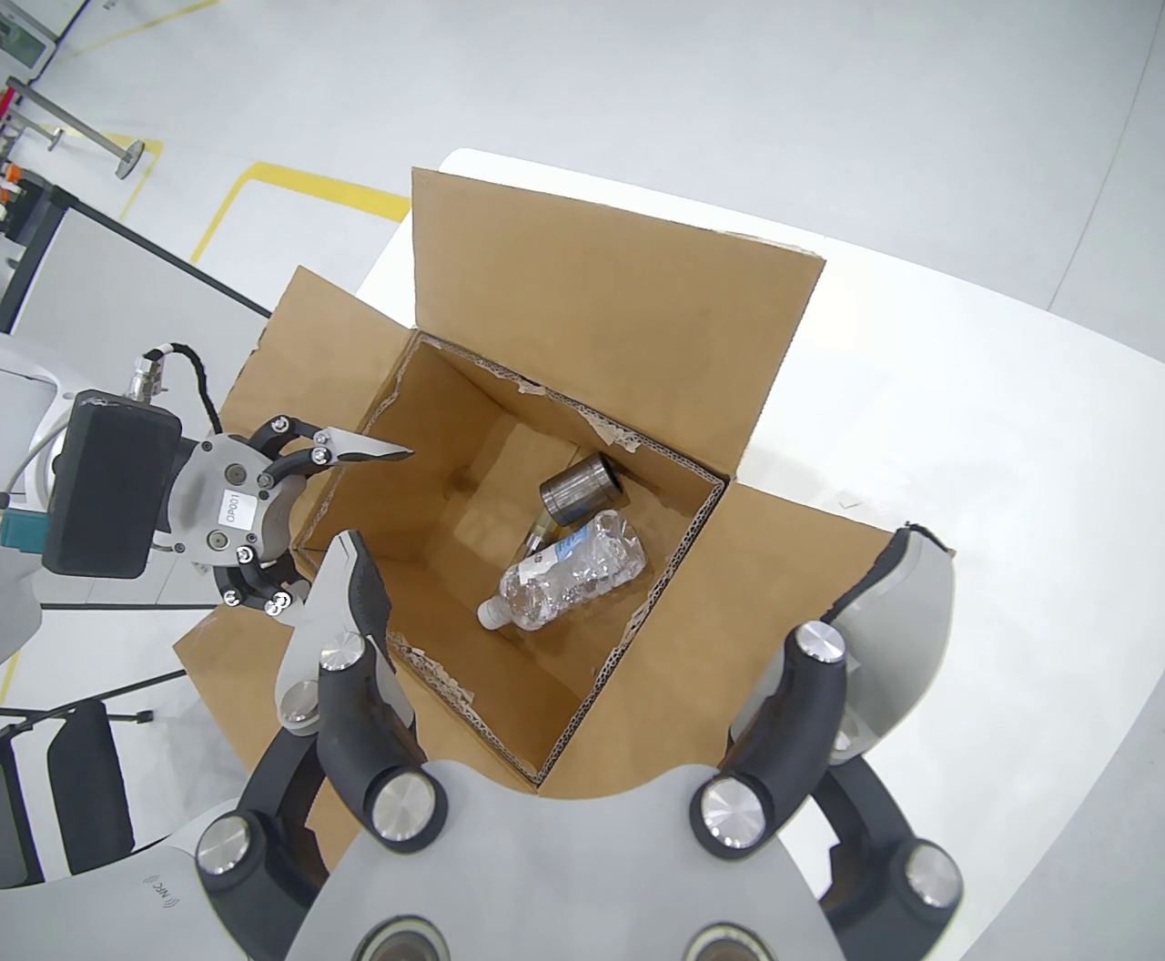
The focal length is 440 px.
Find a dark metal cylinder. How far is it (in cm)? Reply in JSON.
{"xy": [580, 485], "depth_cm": 43.1}
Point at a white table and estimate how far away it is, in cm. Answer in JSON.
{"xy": [956, 384], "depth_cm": 36.9}
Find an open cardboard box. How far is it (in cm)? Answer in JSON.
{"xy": [592, 274], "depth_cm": 26.6}
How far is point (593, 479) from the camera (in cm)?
42.8
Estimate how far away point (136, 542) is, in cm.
15.8
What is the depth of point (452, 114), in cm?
161.6
